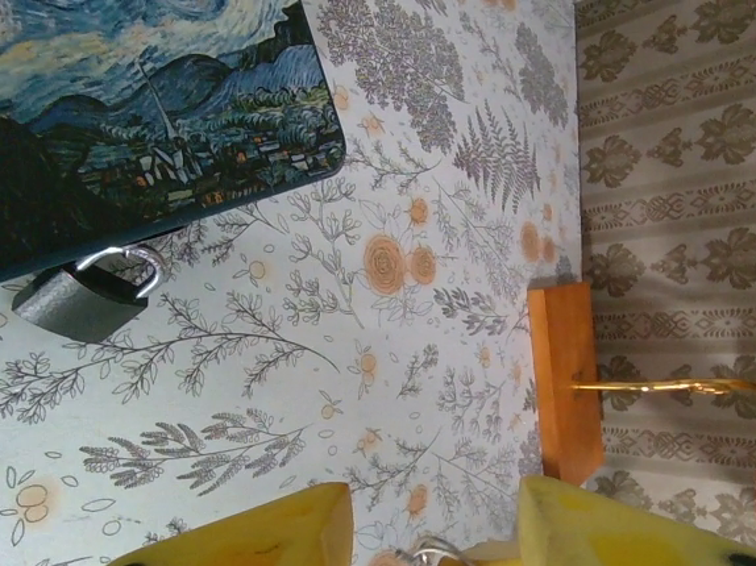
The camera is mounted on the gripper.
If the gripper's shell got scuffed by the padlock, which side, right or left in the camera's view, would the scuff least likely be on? right
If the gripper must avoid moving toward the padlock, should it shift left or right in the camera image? right
